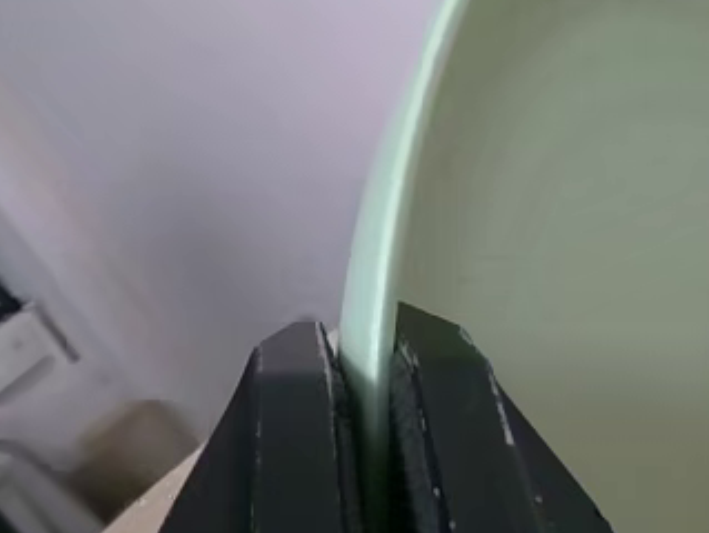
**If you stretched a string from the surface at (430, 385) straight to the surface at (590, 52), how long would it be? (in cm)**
approximately 8.1 centimeters

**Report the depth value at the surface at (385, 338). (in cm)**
approximately 8.1 centimeters

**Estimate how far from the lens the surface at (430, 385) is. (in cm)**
approximately 7.5 centimeters

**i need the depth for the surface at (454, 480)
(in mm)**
approximately 67 millimeters

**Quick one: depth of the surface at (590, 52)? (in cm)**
approximately 13.8 centimeters

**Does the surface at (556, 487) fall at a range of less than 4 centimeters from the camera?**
no

